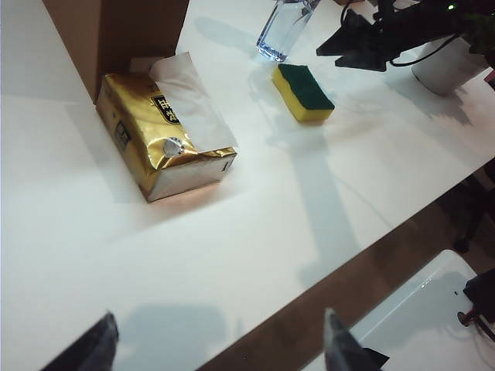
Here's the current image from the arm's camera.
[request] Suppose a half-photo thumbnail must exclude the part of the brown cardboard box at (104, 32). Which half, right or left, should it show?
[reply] right
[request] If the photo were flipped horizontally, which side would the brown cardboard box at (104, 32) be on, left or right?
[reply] right
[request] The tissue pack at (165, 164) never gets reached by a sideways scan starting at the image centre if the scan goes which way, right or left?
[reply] right
